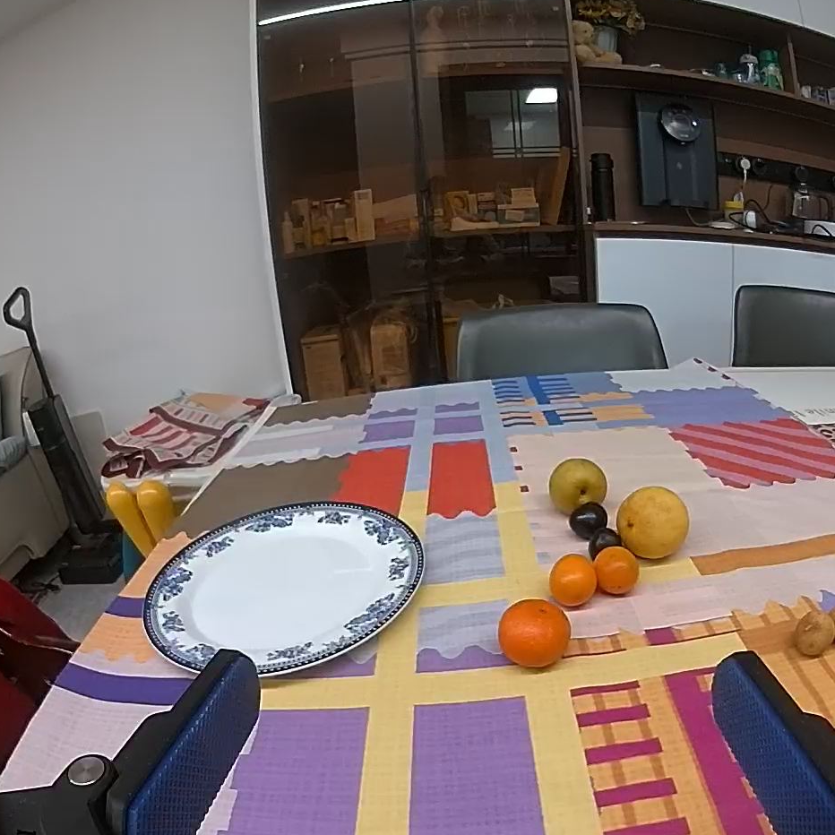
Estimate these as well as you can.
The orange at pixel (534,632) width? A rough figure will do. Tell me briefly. I'd say 39 mm.
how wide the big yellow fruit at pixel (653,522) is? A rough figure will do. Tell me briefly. Close to 51 mm.
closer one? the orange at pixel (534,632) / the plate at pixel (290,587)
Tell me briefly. It looks like the orange is nearer.
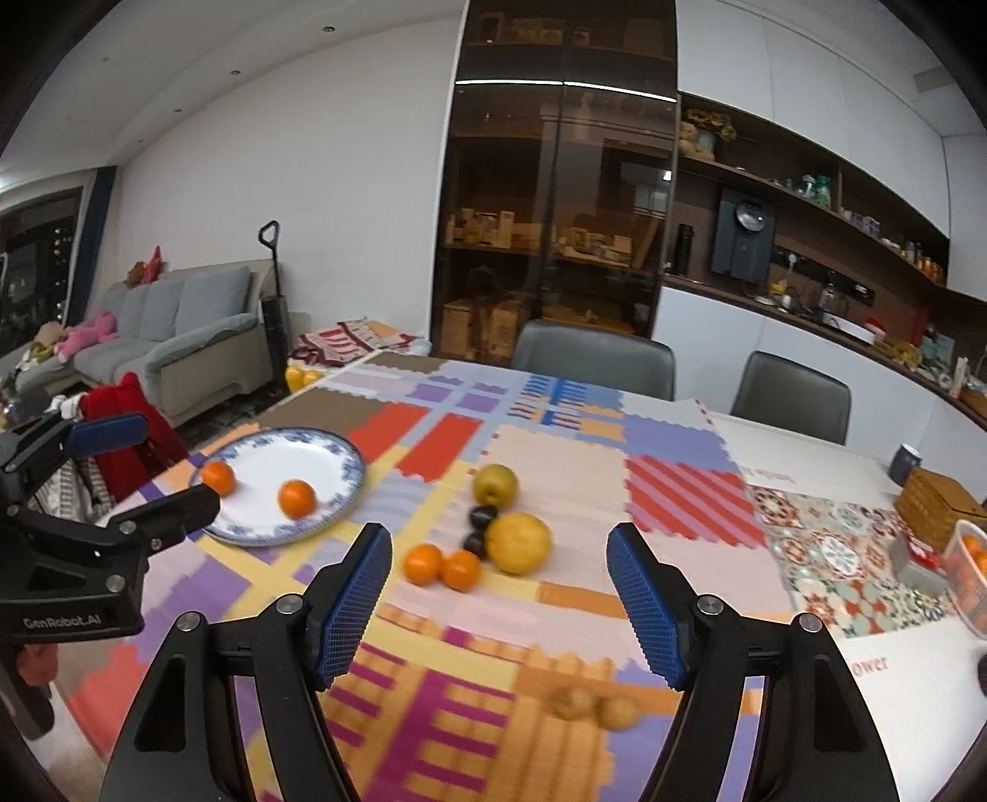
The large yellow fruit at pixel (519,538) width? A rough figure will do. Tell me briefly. I'd say 52 mm.
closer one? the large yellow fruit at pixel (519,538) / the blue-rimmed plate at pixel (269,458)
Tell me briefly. It looks like the large yellow fruit is nearer.
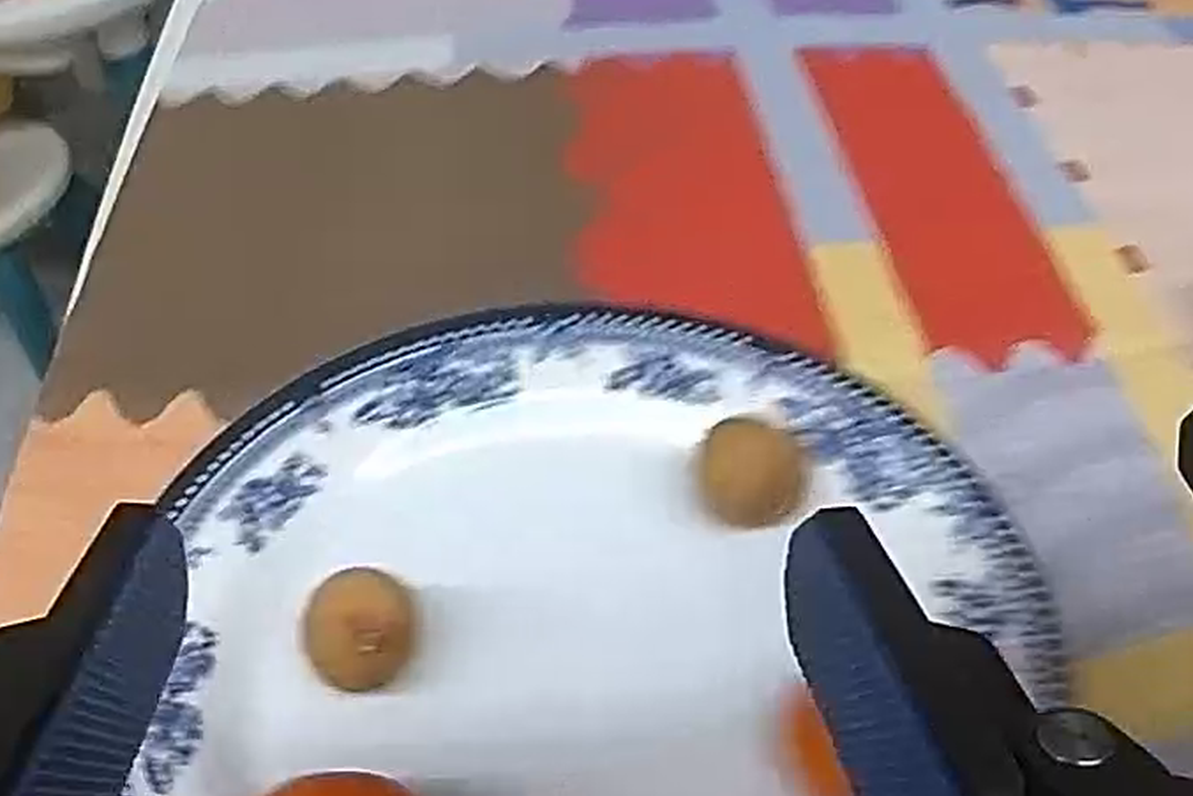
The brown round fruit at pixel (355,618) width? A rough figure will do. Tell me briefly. I'd say 24 mm.
